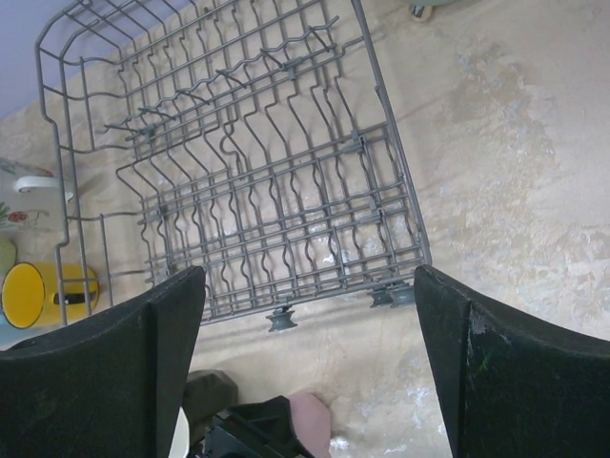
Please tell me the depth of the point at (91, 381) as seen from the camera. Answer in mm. The camera sees the point at (91, 381) at a depth of 73 millimetres.
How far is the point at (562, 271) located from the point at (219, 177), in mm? The straight-line distance between the point at (562, 271) and the point at (219, 177) is 404 millimetres.
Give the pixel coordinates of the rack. (248, 191)
